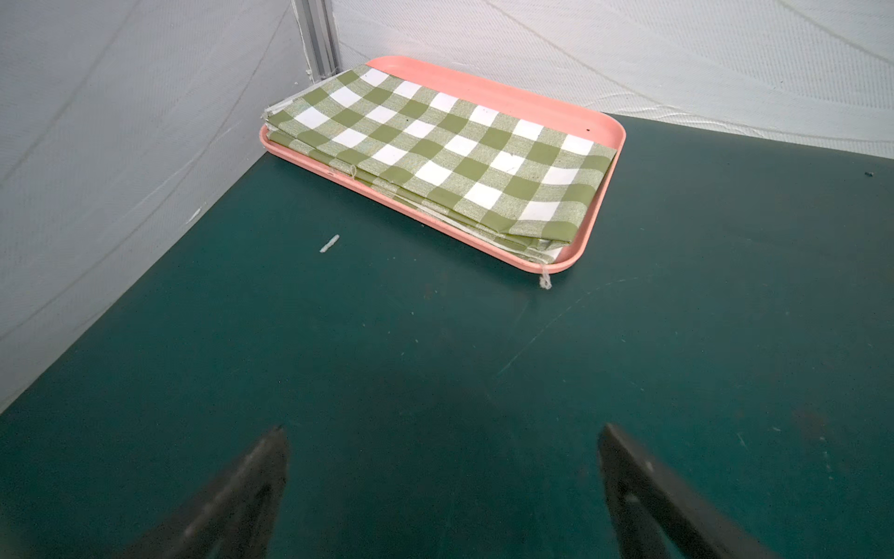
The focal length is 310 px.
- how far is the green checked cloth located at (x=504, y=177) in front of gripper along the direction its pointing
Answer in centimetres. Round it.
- around 19 centimetres
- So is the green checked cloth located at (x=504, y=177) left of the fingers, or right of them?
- right
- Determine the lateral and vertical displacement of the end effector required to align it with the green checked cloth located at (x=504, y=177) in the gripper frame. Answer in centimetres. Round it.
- 5 centimetres right / 4 centimetres up
